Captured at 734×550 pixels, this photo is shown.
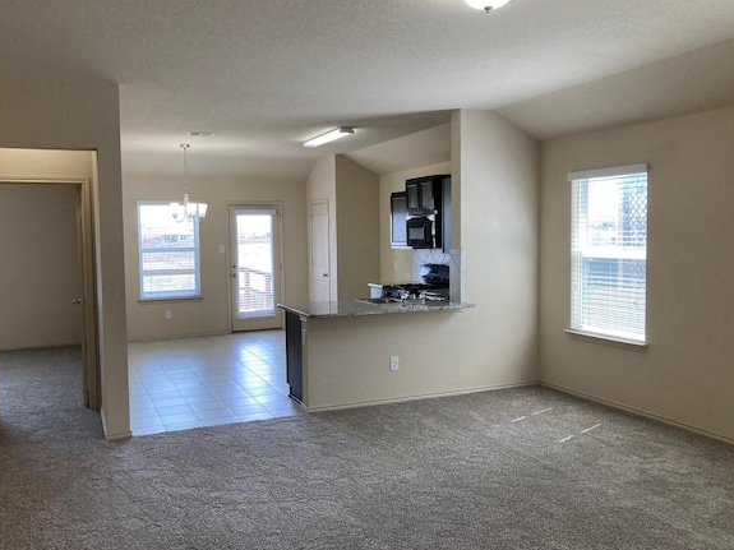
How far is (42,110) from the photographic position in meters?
4.37

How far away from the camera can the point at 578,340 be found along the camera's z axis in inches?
224

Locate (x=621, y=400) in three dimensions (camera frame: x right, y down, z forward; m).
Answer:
(2.04, 1.00, 5.29)

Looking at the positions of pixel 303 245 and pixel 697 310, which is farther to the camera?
pixel 303 245

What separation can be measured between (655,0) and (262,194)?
24.0ft

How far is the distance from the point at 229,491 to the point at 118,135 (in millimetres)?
2543

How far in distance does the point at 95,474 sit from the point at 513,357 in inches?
145

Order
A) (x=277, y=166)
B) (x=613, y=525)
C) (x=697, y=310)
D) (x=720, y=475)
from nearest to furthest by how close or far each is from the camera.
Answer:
1. (x=613, y=525)
2. (x=720, y=475)
3. (x=697, y=310)
4. (x=277, y=166)

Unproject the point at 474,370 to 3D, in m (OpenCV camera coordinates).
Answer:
(0.96, 0.86, 5.90)

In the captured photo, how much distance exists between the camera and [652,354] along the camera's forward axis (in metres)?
4.99

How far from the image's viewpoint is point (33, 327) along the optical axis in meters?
8.58

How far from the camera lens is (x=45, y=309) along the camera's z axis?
28.3ft

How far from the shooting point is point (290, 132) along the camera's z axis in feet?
21.9

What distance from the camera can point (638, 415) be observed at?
16.8ft

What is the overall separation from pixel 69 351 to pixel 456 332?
5209mm

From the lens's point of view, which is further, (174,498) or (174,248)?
(174,248)

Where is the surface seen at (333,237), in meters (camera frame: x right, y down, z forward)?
(-0.45, -0.50, 8.86)

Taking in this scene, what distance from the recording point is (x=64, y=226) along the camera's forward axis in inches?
342

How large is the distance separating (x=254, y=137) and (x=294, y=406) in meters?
3.02

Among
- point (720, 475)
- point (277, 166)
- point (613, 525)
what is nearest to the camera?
point (613, 525)

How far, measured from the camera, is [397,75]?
14.5 ft

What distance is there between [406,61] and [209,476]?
280 cm

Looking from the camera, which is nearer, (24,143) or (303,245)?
(24,143)
